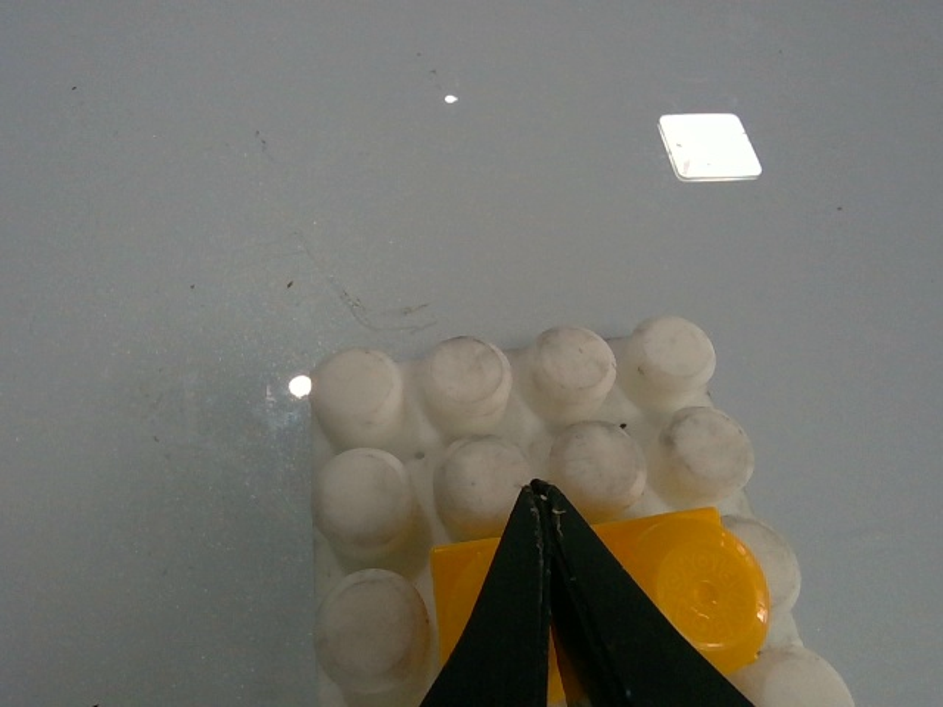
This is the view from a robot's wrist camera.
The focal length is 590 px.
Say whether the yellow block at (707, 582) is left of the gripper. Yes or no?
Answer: No
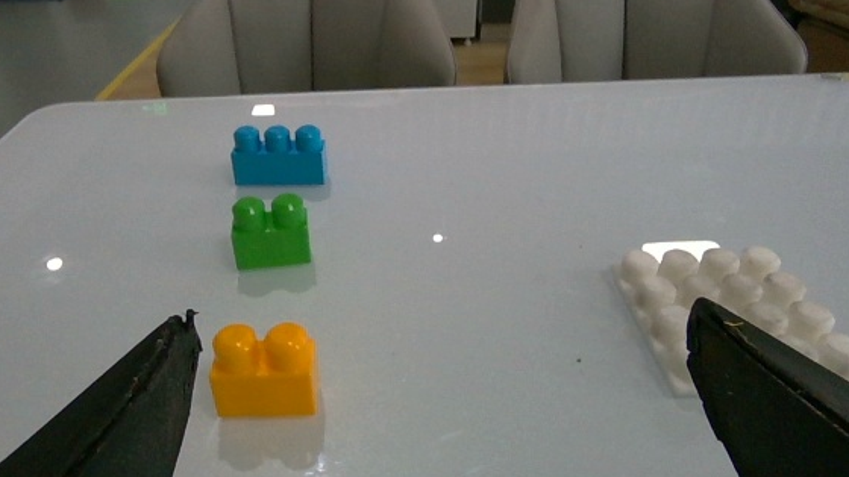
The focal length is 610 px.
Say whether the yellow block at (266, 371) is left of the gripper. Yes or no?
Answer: Yes
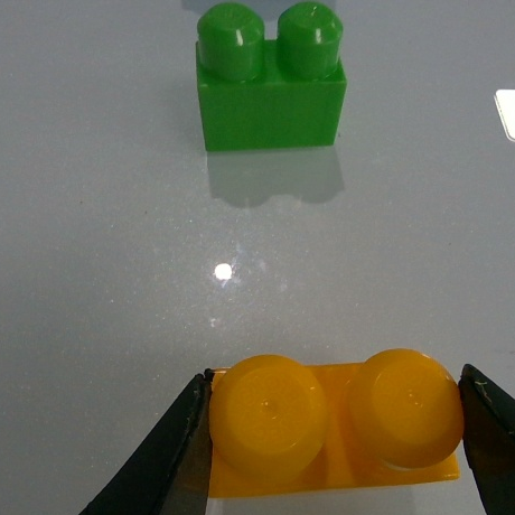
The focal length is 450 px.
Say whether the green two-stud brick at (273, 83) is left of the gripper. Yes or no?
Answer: Yes
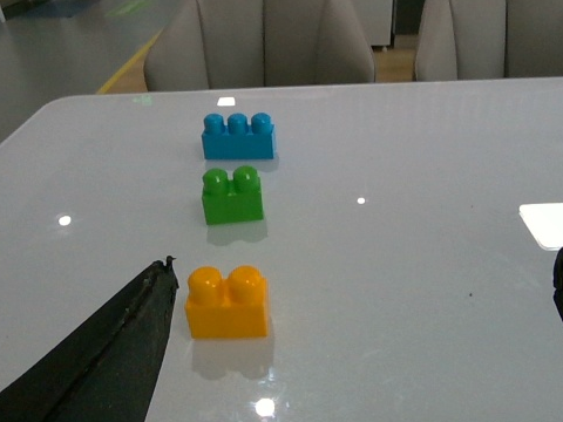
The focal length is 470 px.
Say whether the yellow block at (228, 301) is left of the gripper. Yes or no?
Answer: Yes
